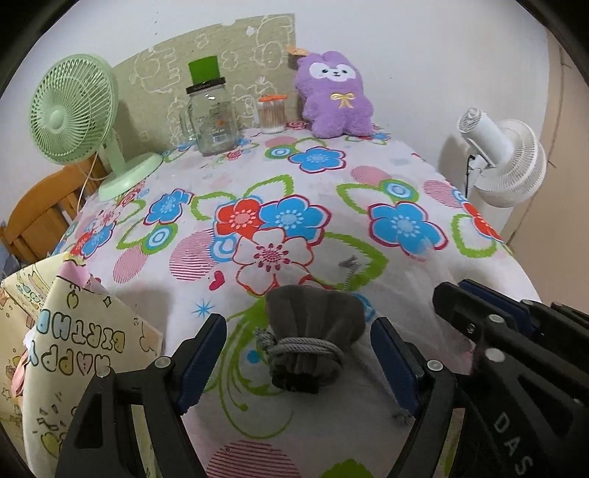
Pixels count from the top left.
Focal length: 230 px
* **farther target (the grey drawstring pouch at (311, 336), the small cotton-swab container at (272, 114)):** The small cotton-swab container
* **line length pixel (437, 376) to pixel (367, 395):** 6.3 cm
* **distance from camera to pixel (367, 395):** 11.0 cm
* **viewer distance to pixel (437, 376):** 6.1 cm
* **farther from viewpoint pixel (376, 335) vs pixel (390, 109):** Pixel (390, 109)
